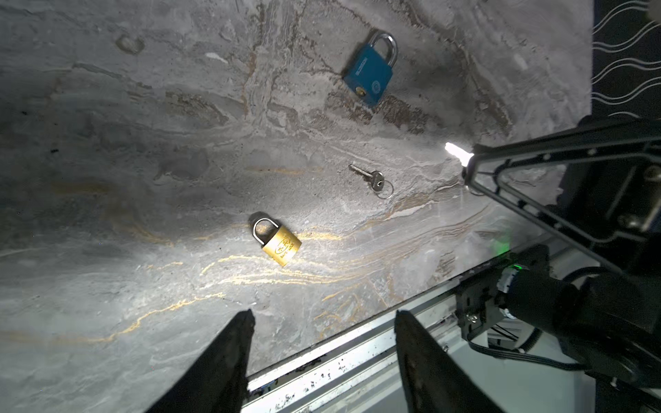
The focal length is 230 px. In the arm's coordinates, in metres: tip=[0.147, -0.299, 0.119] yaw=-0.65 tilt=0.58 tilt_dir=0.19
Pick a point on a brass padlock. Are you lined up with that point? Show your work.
Brass padlock: at (283, 245)
Spot straight below the gripper: (271, 255)
Error right in the picture: about 0.009 m
Error up in the picture: about 0.006 m
Picture right, in the arm's axes = (cos(yaw), sin(yaw)) = (cos(-0.65), sin(-0.65)) = (0.796, -0.605)
Picture up, in the arm's axes = (-sin(yaw), cos(yaw)) = (0.605, 0.796)
Move = error right * picture right + error up * picture up = 0.009 * (0.796, -0.605) + 0.006 * (0.605, 0.796) = (0.011, -0.001) m
Goal = tip + move = (0.147, -0.299) + (0.011, -0.001) = (0.158, -0.300) m
Length of the move = sqrt(0.011^2 + (-0.001)^2) = 0.011 m
Lined up (within 0.02 m)? 0.011 < 0.02, so yes
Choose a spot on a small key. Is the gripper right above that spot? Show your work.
Small key: at (375, 177)
Spot straight below the gripper: (271, 255)
Error right in the picture: about 0.105 m
Error up in the picture: about 0.060 m
Picture right, in the arm's axes = (cos(yaw), sin(yaw)) = (cos(-0.65), sin(-0.65)) = (0.796, -0.605)
Picture up, in the arm's axes = (-sin(yaw), cos(yaw)) = (0.605, 0.796)
Move = error right * picture right + error up * picture up = 0.105 * (0.796, -0.605) + 0.060 * (0.605, 0.796) = (0.120, -0.016) m
Goal = tip + move = (0.147, -0.299) + (0.120, -0.016) = (0.267, -0.315) m
Length of the move = sqrt(0.120^2 + (-0.016)^2) = 0.121 m
Lined up (within 0.02 m)? 0.121 >= 0.02, so no
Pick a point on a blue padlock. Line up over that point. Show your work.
Blue padlock: at (368, 76)
Spot straight below the gripper: (271, 255)
Error right in the picture: about 0.085 m
Error up in the picture: about 0.143 m
Picture right, in the arm's axes = (cos(yaw), sin(yaw)) = (cos(-0.65), sin(-0.65)) = (0.796, -0.605)
Picture up, in the arm's axes = (-sin(yaw), cos(yaw)) = (0.605, 0.796)
Move = error right * picture right + error up * picture up = 0.085 * (0.796, -0.605) + 0.143 * (0.605, 0.796) = (0.154, 0.062) m
Goal = tip + move = (0.147, -0.299) + (0.154, 0.062) = (0.301, -0.237) m
Length of the move = sqrt(0.154^2 + 0.062^2) = 0.166 m
Lined up before moving (within 0.02 m)? 0.166 >= 0.02, so no
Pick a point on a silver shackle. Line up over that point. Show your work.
Silver shackle: at (379, 35)
Spot straight below the gripper: (271, 255)
Error right in the picture: about 0.104 m
Error up in the picture: about 0.184 m
Picture right, in the arm's axes = (cos(yaw), sin(yaw)) = (cos(-0.65), sin(-0.65)) = (0.796, -0.605)
Picture up, in the arm's axes = (-sin(yaw), cos(yaw)) = (0.605, 0.796)
Move = error right * picture right + error up * picture up = 0.104 * (0.796, -0.605) + 0.184 * (0.605, 0.796) = (0.194, 0.084) m
Goal = tip + move = (0.147, -0.299) + (0.194, 0.084) = (0.341, -0.215) m
Length of the move = sqrt(0.194^2 + 0.084^2) = 0.211 m
Lined up before moving (within 0.02 m)? 0.211 >= 0.02, so no
